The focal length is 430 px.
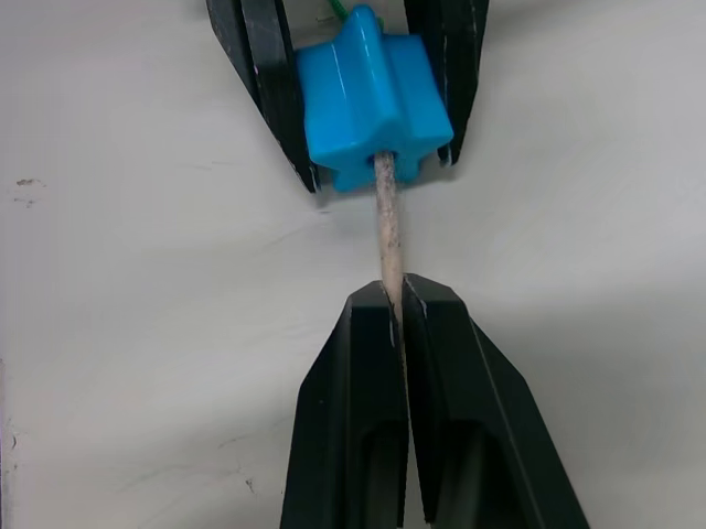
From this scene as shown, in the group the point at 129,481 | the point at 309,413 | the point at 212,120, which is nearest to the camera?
the point at 309,413

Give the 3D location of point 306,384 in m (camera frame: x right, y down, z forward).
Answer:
(-0.008, 0.020, 0.069)

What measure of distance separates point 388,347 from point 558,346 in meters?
0.051

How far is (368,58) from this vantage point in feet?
0.302

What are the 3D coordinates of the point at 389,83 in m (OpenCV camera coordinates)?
(0.008, -0.038, 0.091)

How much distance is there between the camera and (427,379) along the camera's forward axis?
0.221 feet

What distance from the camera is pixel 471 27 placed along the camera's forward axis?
96 millimetres

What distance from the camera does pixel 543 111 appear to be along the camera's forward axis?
4.69 inches

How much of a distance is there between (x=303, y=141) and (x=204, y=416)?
0.213 ft

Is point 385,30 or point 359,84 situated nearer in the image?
point 359,84

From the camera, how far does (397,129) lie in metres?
0.091

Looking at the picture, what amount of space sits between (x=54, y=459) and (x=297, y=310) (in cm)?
6.1

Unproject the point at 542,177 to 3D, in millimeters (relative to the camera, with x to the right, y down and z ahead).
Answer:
(50, -22, 113)

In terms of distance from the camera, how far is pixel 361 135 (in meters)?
0.093

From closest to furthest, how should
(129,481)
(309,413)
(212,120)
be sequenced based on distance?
(309,413) < (129,481) < (212,120)

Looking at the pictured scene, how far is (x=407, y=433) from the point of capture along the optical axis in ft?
0.200

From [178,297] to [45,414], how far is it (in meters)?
0.038

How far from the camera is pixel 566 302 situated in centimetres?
10.2

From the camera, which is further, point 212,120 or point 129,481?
point 212,120

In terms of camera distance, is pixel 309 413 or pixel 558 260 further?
pixel 558 260

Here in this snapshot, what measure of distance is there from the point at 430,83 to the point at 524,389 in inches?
2.72

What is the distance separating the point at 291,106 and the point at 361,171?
0.022 meters

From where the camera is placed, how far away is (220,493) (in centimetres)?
9.0
